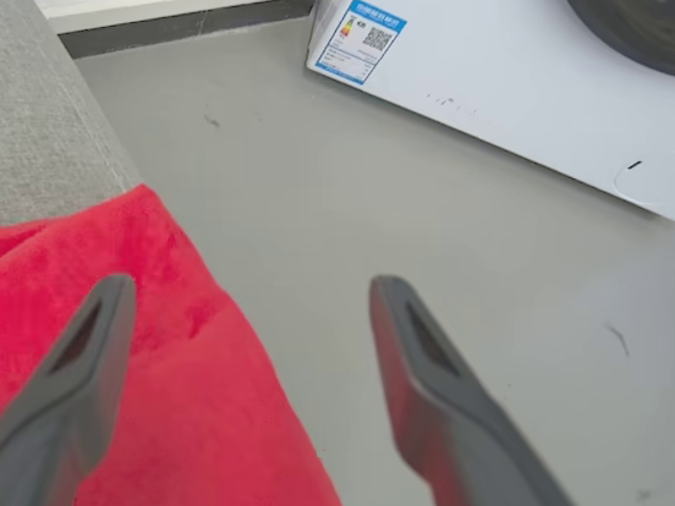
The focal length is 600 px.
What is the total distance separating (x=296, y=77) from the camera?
2.661ft

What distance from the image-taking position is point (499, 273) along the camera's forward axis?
2.628 feet

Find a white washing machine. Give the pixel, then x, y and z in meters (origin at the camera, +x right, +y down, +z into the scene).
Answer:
(563, 71), at (0.273, -0.224, 0.783)

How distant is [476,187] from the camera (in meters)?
0.860

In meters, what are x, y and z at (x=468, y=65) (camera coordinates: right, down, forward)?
(0.161, -0.235, 0.781)

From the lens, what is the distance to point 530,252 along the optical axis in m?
0.844

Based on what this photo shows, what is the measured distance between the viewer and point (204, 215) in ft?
2.107

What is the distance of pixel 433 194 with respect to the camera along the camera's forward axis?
2.676 feet

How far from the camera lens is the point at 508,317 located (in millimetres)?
771

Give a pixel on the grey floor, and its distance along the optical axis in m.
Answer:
(624, 377), 0.811 m

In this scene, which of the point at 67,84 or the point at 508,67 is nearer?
the point at 67,84

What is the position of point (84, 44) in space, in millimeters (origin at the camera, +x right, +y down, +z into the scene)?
(-292, -243, 657)

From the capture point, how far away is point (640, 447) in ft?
2.513

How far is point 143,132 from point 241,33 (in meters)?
0.239

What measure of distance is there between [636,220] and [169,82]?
0.729 m

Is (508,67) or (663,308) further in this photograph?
(663,308)

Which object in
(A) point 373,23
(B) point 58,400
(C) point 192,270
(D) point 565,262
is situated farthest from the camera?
(D) point 565,262

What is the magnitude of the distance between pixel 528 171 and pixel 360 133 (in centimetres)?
27.6

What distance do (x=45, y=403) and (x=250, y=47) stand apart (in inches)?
31.31
